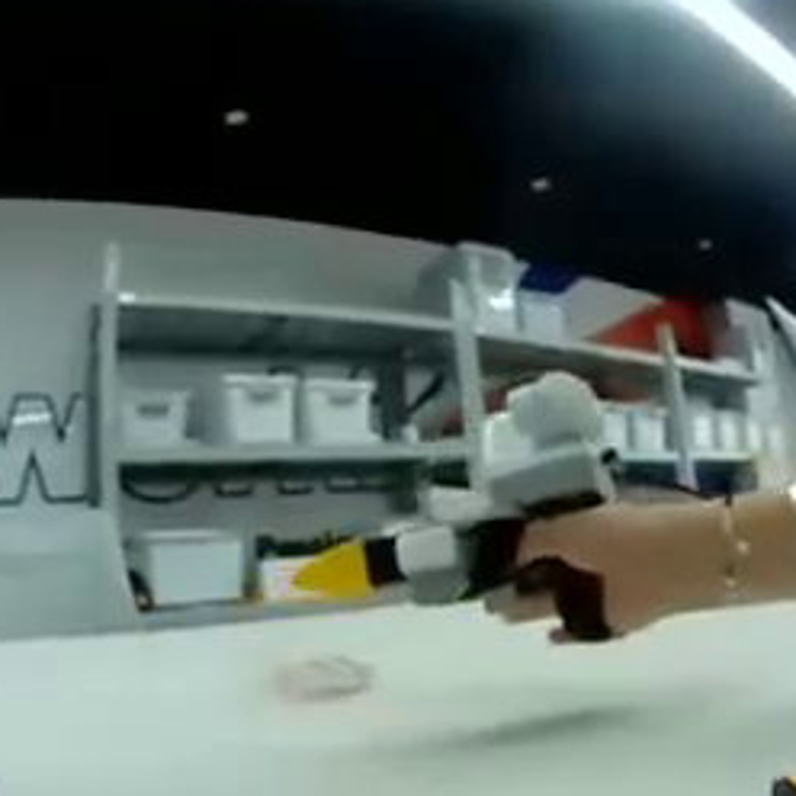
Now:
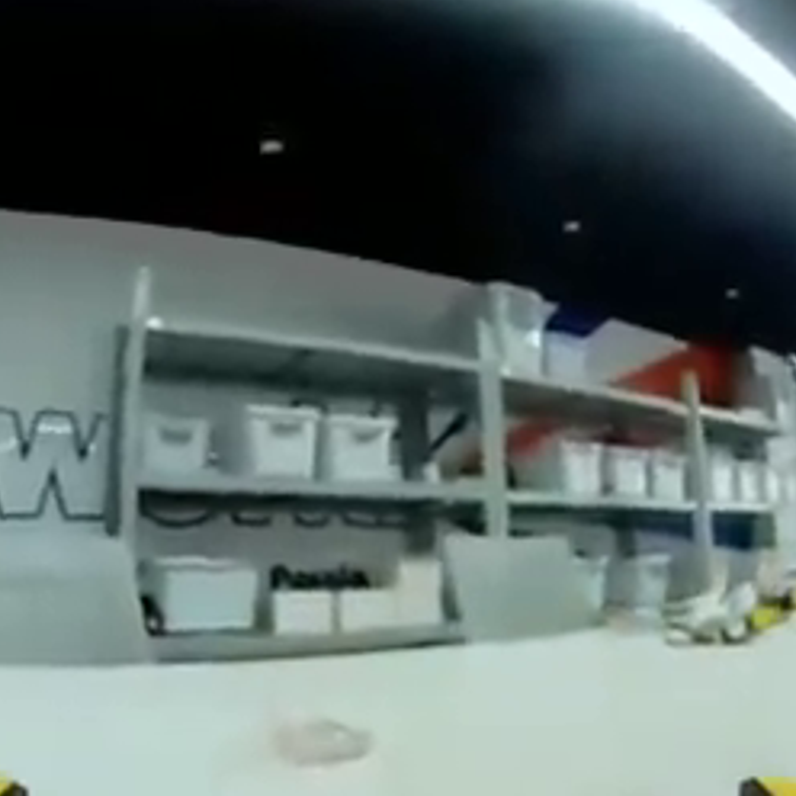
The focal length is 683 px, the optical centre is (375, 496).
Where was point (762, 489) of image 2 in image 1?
[742, 437]
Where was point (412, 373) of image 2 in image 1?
[386, 336]
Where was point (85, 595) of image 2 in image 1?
[70, 573]
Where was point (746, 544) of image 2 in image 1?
[728, 491]
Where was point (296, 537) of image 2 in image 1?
[280, 506]
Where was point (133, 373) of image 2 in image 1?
[107, 350]
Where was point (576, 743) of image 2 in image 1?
[584, 667]
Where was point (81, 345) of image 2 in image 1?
[55, 326]
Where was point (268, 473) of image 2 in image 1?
[247, 442]
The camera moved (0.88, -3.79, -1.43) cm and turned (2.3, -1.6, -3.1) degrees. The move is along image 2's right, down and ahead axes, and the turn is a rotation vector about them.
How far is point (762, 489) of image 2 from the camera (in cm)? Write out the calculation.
Match in image 1: (742, 437)
Lens distortion: too large to triangulate
Depth ~ 402.4 cm
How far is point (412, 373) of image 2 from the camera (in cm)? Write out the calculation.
Match in image 1: (386, 336)
Lens distortion: small
Without the rotation = (386, 336) rotated by (-2.3, 1.6, 3.1) degrees = (413, 366)
Shift in y = 366 - 373 = -7 px, too small to triangulate
Depth ~ 301.7 cm
